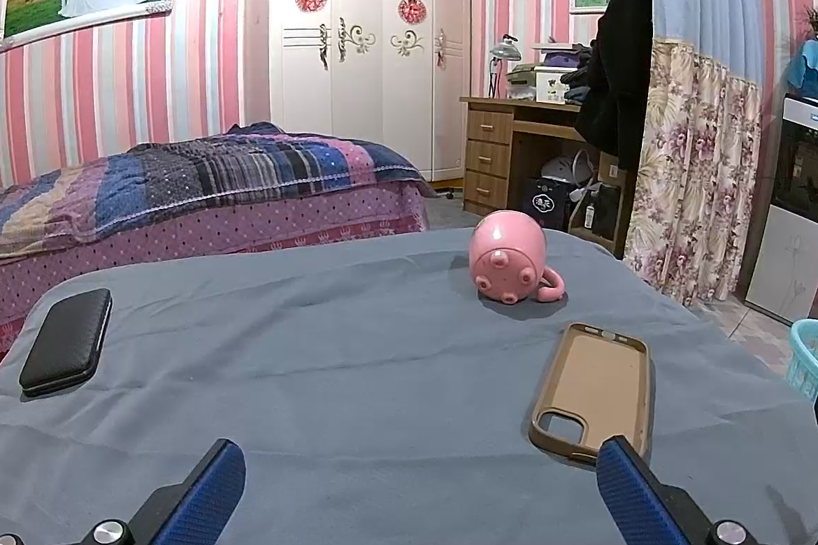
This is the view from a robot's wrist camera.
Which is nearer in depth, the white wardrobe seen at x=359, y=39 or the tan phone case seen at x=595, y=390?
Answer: the tan phone case
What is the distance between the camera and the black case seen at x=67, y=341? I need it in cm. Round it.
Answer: 30 cm
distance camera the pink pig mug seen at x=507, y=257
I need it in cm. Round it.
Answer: 38 cm
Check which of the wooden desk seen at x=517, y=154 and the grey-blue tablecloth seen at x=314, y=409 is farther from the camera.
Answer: the wooden desk
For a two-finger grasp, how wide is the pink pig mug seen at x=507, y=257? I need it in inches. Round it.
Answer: 3 in
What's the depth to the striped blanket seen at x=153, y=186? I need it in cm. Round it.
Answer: 98 cm
